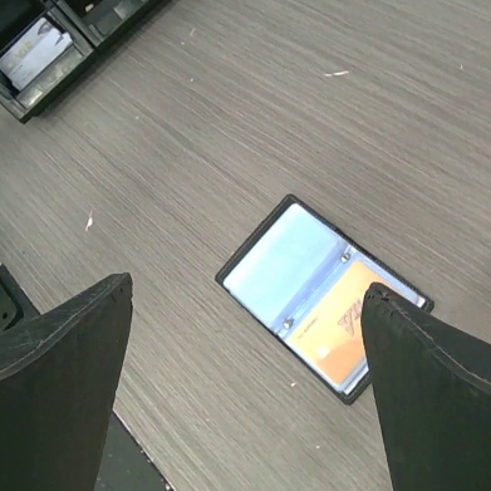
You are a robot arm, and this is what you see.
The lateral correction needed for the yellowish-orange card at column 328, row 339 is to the right.
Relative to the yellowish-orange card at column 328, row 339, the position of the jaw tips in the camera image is higher.
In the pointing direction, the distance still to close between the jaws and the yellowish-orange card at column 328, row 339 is 0.10 m.
